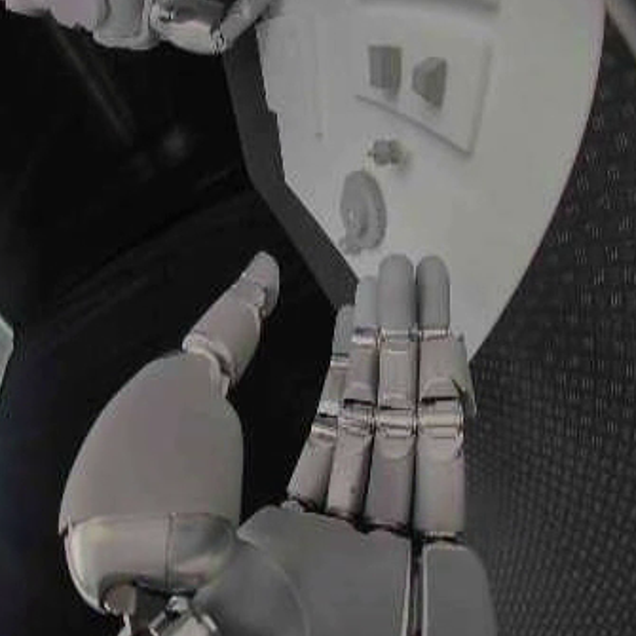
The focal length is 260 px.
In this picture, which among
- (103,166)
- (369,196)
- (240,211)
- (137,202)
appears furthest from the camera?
(240,211)

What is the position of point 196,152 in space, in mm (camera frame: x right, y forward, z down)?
(-522, 1025, -621)

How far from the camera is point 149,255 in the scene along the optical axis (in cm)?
110.7

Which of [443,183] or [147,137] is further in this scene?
[147,137]

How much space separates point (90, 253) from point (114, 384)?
65.9cm

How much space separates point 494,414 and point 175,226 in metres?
1.42

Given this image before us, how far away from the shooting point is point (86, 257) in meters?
0.97

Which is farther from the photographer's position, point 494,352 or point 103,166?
point 103,166

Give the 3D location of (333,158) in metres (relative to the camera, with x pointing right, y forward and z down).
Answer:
(0.020, 0.277, -0.143)

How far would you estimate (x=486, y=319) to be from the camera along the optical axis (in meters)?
0.16

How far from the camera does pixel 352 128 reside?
0.22 meters

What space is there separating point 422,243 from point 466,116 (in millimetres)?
90

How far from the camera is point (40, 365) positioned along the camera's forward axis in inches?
30.59

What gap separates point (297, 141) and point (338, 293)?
19.6 centimetres

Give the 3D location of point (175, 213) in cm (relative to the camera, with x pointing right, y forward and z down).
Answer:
(-70.4, 116.9, -45.0)

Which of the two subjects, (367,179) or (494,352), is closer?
(494,352)

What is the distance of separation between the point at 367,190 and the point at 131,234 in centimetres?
132.5

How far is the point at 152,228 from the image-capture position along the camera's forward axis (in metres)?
1.14

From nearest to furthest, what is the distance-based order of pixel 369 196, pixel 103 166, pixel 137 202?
1. pixel 369 196
2. pixel 103 166
3. pixel 137 202

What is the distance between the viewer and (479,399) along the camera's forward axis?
0.19 meters

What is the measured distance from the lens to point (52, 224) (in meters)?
0.76

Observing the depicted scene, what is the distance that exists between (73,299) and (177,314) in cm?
72.5

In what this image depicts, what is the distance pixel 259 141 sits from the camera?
1.644 ft
